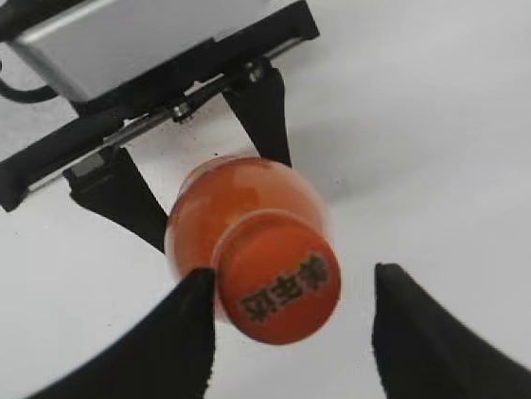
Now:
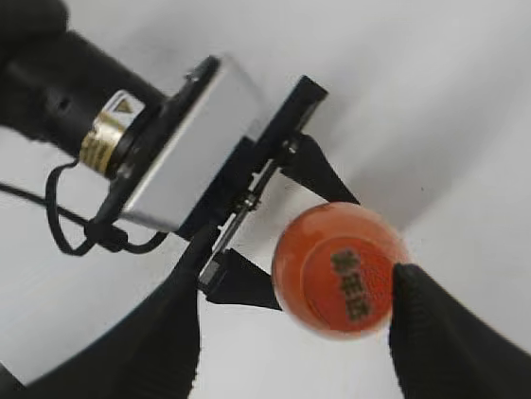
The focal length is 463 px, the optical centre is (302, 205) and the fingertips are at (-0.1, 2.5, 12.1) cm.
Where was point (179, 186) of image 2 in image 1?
[111, 49]
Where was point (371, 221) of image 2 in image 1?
[314, 204]
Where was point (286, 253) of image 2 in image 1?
[202, 197]
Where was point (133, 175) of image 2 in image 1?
[53, 0]
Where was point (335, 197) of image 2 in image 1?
[271, 153]
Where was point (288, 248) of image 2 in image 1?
[206, 192]
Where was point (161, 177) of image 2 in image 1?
[89, 25]
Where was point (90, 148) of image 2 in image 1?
out of view
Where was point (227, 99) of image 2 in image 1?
out of view
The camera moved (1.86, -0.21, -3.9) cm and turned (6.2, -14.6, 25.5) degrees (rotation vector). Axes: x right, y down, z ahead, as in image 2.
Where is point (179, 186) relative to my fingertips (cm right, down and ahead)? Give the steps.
Same point in image 1: (111, 49)
Lens distortion: small
With the camera's turn undone = (111, 49) rotated by (-6.2, 14.6, -25.5) degrees = (205, 174)
Disparity in x = 205 − 179 = 26 px
Pixels from centre = 205 − 302 = -97 px
Depth = (focal length × move right − pixels from centre × move ahead) ÷ disparity = (463 × 1.86 − (-97) × (-3.9)) ÷ 26 = (861.18 − 378.3) ÷ 26 = 482.88 ÷ 26 = 18.6 cm
Right of the camera = (x − centre x) × depth ÷ focal length = (179 − 302) × 18.6 ÷ 463 = -4.9 cm
Down from the camera = (y − centre y) × depth ÷ focal length = (186 − 205) × 18.6 ÷ 463 = -0.8 cm
From the fingertips = (right, down, depth) − fingertips = (-4.9, -0.8, 18.6) − (-0.1, 2.5, 12.1) = (-4.8, -3.3, 6.5) cm
Would the fingertips close on that exact spot? no
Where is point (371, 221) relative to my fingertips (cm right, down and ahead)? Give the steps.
Same point in image 1: (314, 204)
Lens distortion: small
With the camera's turn undone = (314, 204) rotated by (-6.2, 14.6, -25.5) degrees = (442, 222)
Disparity in x = 442 − 371 = 71 px
Pixels from centre = 442 − 302 = 140 px
Depth = (focal length × move right − pixels from centre × move ahead) ÷ disparity = (463 × 1.86 − 140 × (-3.9)) ÷ 71 = (861.18 − (-546)) ÷ 71 = 1407.18 ÷ 71 = 19.8 cm
Right of the camera = (x − centre x) × depth ÷ focal length = (371 − 302) × 19.8 ÷ 463 = 3.0 cm
Down from the camera = (y − centre y) × depth ÷ focal length = (221 − 205) × 19.8 ÷ 463 = 0.7 cm
From the fingertips = (right, down, depth) − fingertips = (3.0, 0.7, 19.8) − (-0.1, 2.5, 12.1) = (3.1, -1.8, 7.7) cm
Would the fingertips close on that exact spot? no
